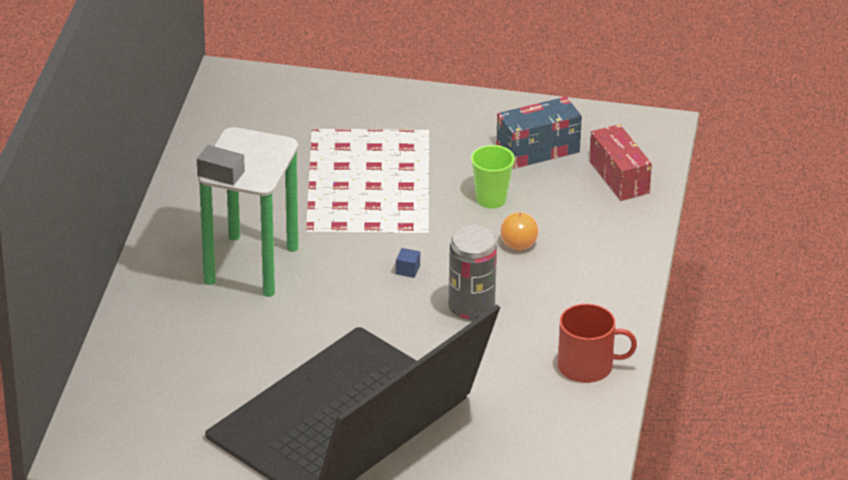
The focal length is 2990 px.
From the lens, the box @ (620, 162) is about 5.2m away.
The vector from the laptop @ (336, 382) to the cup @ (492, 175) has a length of 0.5m.
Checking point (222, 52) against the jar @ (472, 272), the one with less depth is the jar @ (472, 272).
